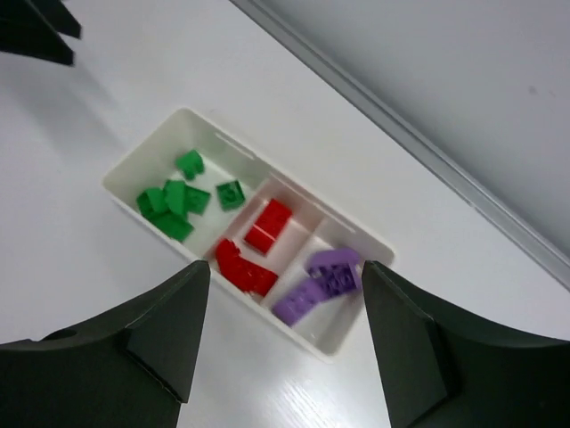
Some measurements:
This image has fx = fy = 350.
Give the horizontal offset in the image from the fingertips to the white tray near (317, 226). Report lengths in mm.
38 millimeters to the right.

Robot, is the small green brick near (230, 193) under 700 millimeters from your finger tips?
Yes.

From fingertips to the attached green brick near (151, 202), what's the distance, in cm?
31.8 centimeters.

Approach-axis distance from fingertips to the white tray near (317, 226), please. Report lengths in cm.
20.3 centimeters.

